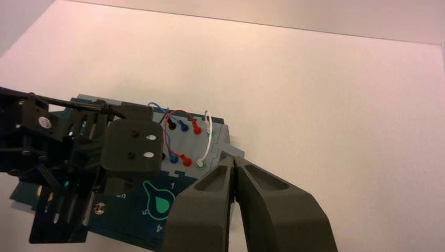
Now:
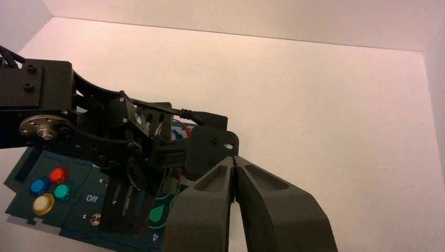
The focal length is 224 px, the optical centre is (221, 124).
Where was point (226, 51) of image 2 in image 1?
[233, 40]
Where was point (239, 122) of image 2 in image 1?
[243, 114]
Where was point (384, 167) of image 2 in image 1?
[394, 164]
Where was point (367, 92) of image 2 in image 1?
[378, 86]
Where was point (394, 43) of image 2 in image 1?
[410, 34]
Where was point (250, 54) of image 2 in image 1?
[256, 44]
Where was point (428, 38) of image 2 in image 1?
out of view
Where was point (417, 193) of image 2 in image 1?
[428, 192]
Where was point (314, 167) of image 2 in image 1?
[320, 162]
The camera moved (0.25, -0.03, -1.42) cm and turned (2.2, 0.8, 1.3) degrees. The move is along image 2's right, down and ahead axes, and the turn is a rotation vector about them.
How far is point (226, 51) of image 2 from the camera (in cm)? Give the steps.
In image 1: (233, 40)
Lens distortion: small
Corrected for the turn = (233, 40) rotated by (-2.2, -0.8, -1.3) degrees = (228, 50)
Parallax in x = 228 − 226 = 2 px, too small to triangulate
Depth by eye ≈ 60.8 cm
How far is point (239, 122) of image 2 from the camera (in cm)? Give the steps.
In image 1: (243, 114)
Lens distortion: small
Corrected for the turn = (243, 114) rotated by (-2.2, -0.8, -1.3) degrees = (240, 122)
Parallax in x = 240 − 239 = 1 px, too small to triangulate
Depth by eye ≈ 49.5 cm
